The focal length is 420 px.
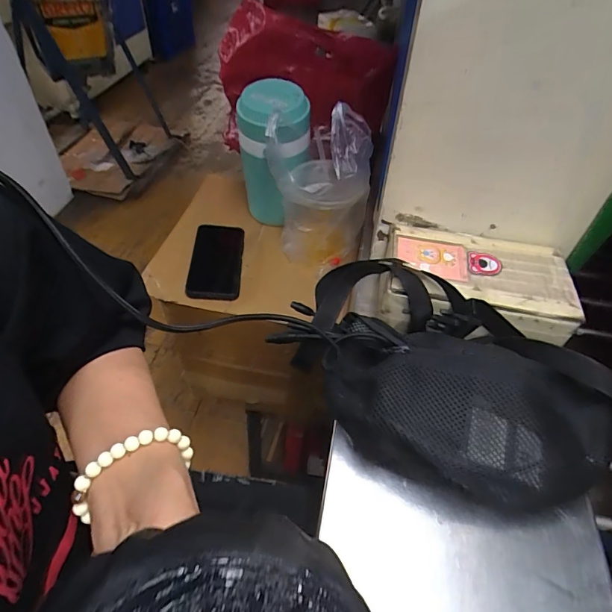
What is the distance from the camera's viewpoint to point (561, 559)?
34.9cm

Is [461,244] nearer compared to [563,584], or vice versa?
[563,584]

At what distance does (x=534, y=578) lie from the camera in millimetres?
341

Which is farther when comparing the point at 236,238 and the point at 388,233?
the point at 236,238

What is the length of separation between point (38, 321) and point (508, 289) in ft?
1.340

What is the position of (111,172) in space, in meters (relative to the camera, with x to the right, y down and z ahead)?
(-0.995, -0.682, 2.171)

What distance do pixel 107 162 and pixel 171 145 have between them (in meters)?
0.336

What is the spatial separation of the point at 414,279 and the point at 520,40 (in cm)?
22.1

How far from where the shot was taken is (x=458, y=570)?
342 mm

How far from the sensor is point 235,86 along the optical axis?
726 mm

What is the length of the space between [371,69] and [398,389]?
561mm

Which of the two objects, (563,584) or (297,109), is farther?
(297,109)

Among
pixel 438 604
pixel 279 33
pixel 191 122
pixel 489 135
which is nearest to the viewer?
pixel 438 604

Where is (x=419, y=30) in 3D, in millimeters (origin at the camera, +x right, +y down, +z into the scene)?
(93, -226, 349)

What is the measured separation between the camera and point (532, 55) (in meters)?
0.366

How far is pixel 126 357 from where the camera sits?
0.301 m

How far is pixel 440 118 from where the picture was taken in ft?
1.362

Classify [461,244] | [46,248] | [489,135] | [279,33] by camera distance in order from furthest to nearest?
[279,33], [461,244], [489,135], [46,248]

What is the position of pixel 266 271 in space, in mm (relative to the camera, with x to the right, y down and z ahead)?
(-67, -59, 716)

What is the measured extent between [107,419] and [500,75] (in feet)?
1.387

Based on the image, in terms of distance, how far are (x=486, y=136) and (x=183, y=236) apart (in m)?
0.510

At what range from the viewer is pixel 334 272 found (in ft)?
1.555

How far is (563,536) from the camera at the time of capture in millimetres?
360
